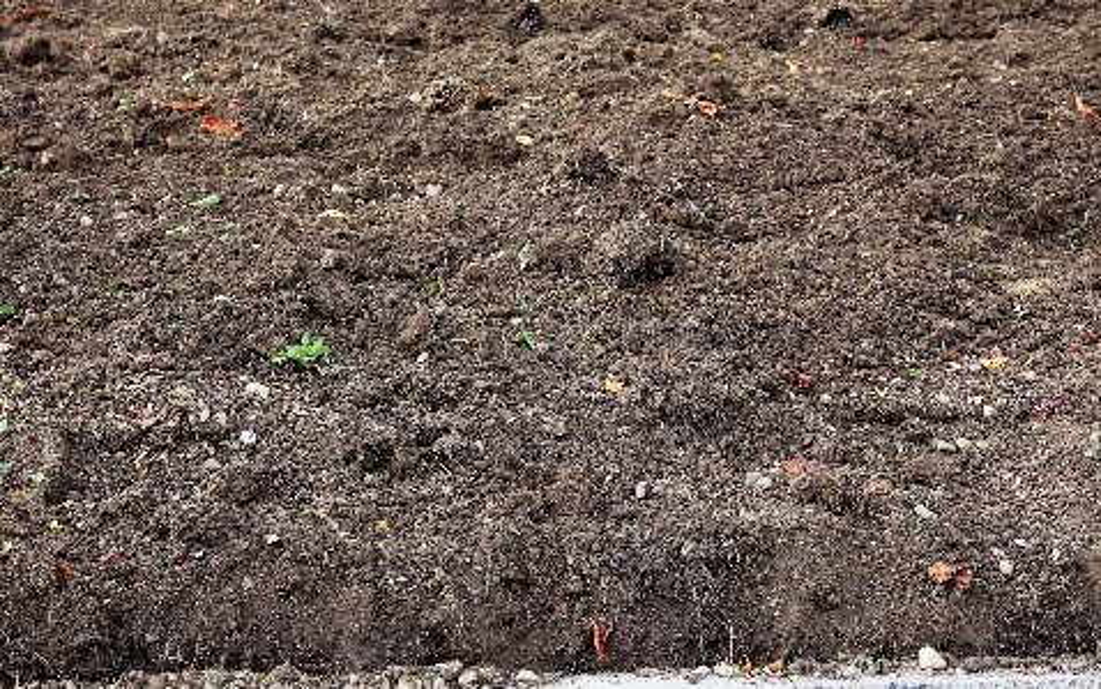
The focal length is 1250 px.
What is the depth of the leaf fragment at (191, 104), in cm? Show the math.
Edge pixels: (165, 106), (212, 101)
True span ≈ 15.2 cm
Apparent span = √((212 - 165)² + (106 - 101)²) = 47 px
Distance from the camera = focal length · true span / apparent span = 1250 · 15.2 / 47 = 404.3 cm
